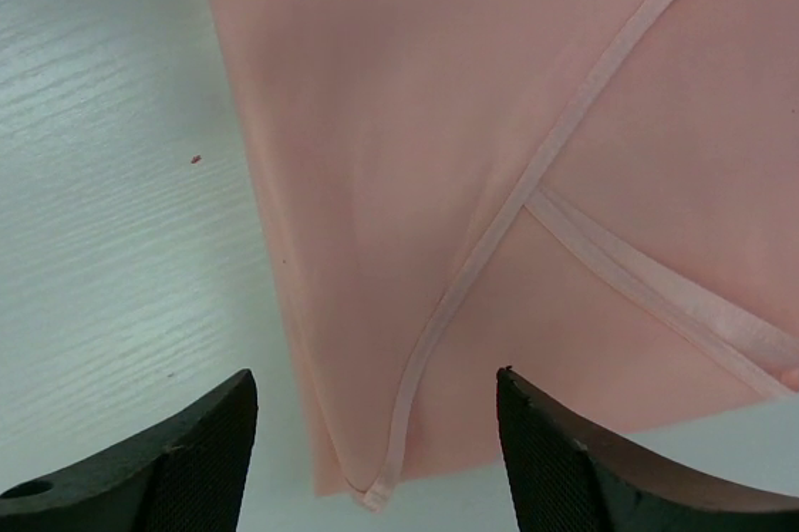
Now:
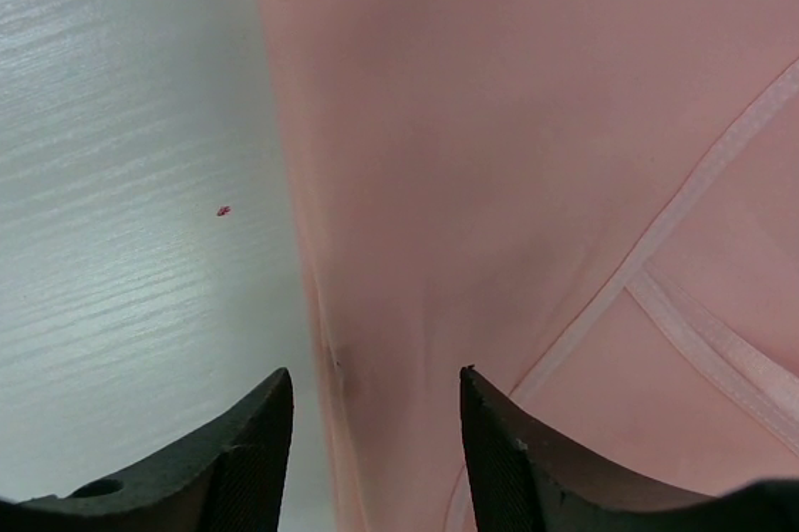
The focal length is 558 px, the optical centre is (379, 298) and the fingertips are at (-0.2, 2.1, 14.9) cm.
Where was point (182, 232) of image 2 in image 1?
[165, 178]
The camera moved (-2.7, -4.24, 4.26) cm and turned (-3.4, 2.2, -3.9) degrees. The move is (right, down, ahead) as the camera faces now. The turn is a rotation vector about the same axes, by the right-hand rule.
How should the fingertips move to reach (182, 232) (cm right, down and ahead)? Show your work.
Match in image 1: (165, 178)
Lens distortion: small
With the camera's turn undone = (165, 178) rotated by (3.4, -2.2, 3.9) degrees = (147, 125)
Disparity in y = 125 - 232 = -107 px
Pixels from centre = 125 - 298 = -173 px
Depth = (focal length · move down - pixels from centre · move ahead) / disparity = (558 · (-4.24) - (-173) · 4.26) / (-107) = (-2365.92 - (-736.98)) / (-107) = -1628.94 / (-107) = 15.2 cm
Right of the camera = (x - centre x) · depth / focal length = (182 - 379) · 15.2 / 558 = -5.4 cm
Down from the camera = (y - centre y) · depth / focal length = (232 - 298) · 15.2 / 558 = -1.8 cm
From the fingertips = (right, down, depth) - fingertips = (-5.4, -1.8, 15.2) - (-0.2, 2.1, 14.9) = (-5.2, -3.9, 0.3) cm
Between the fingers? no
